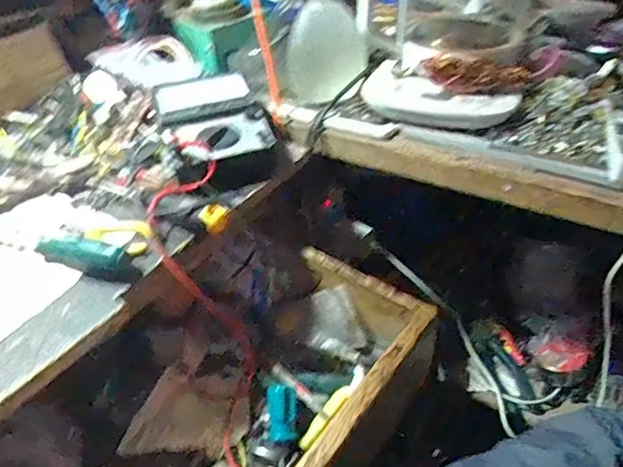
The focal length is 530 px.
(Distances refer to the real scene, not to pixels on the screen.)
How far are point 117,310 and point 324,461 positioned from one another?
0.678ft

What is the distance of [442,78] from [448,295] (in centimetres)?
32.0

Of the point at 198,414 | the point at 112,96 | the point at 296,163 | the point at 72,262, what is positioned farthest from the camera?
the point at 112,96

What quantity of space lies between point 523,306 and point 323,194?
0.320 m

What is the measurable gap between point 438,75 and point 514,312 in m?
0.364

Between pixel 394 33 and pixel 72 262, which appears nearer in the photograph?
pixel 72 262

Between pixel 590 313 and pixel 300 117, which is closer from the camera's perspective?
pixel 300 117

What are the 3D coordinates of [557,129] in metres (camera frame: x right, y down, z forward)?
(0.246, -0.104, 0.529)

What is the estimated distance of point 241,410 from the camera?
545 millimetres

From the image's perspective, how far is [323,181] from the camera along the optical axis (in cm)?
66.4

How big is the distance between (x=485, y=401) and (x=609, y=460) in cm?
41.6

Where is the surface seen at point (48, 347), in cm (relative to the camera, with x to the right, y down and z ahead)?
(-20.2, 8.8, 40.6)

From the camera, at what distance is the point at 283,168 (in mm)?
588

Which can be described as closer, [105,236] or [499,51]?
[105,236]

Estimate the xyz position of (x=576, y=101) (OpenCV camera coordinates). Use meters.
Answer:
(0.275, -0.137, 0.546)

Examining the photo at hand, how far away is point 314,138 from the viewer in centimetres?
61.7

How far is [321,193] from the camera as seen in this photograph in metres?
0.682

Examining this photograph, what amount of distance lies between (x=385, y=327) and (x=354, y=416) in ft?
0.430

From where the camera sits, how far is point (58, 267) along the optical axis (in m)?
0.471

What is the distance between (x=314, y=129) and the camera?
0.611 metres

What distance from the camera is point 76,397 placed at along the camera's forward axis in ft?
1.612

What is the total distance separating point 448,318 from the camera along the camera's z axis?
0.748 metres

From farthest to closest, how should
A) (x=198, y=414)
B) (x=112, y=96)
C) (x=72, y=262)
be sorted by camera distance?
(x=112, y=96) → (x=198, y=414) → (x=72, y=262)
